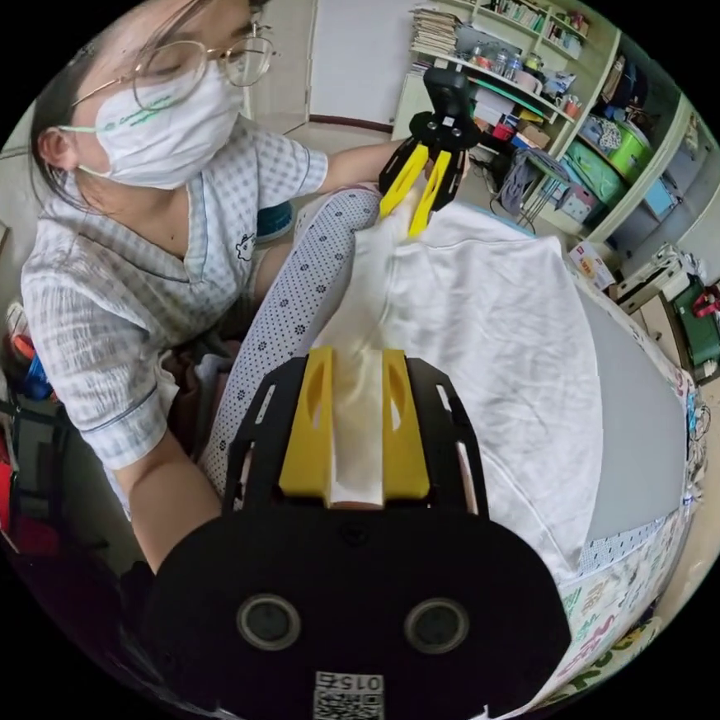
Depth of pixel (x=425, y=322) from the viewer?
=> approx. 9.2 in
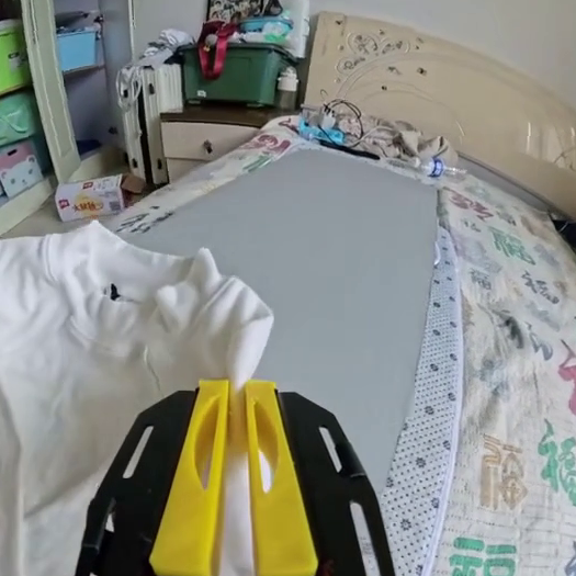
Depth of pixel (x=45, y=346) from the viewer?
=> approx. 10.8 in
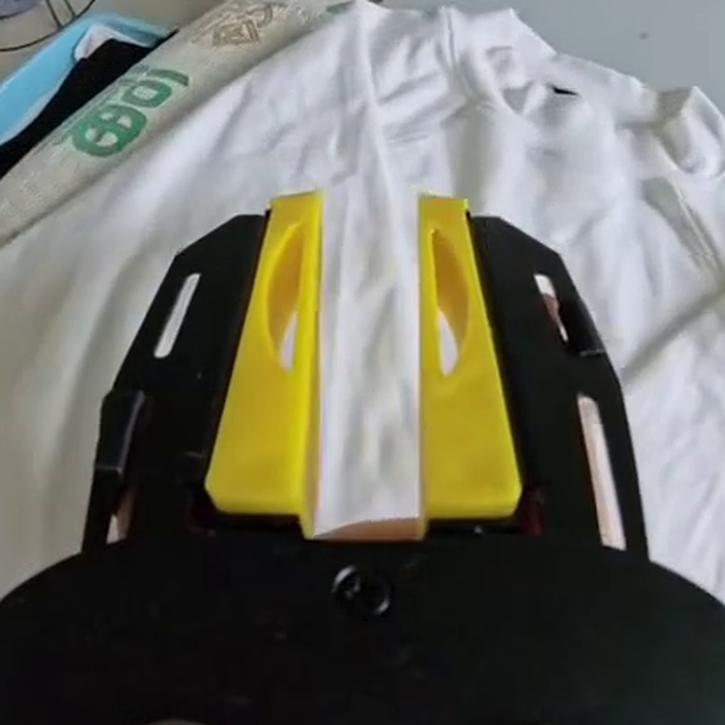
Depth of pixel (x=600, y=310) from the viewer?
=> approx. 8.5 in
